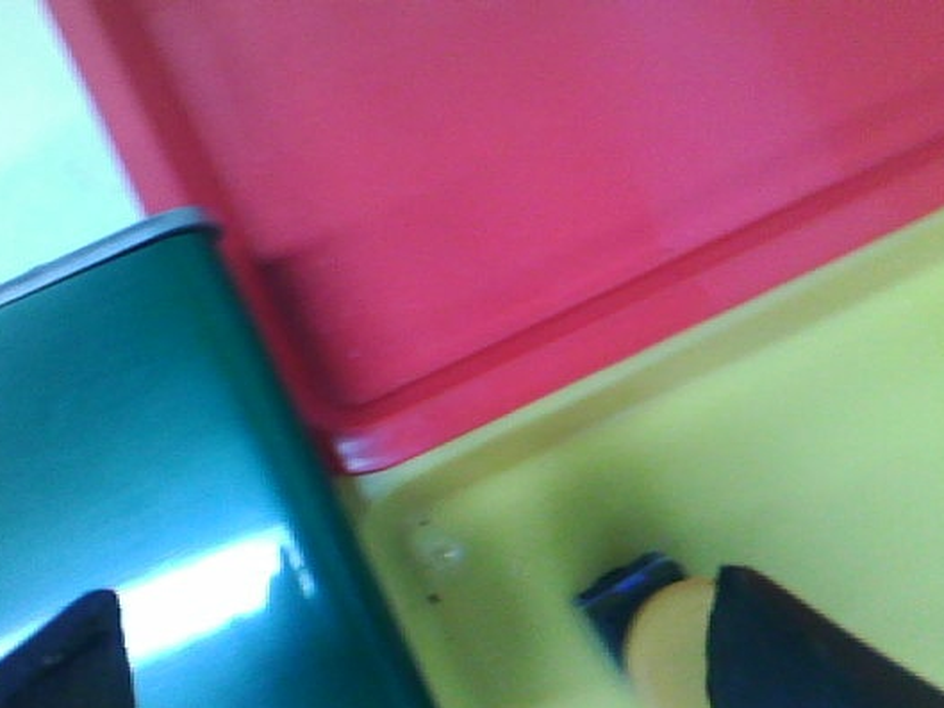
### The red tray at (559,198) or the yellow button at (670,648): which one is nearer the fingertips?
the yellow button

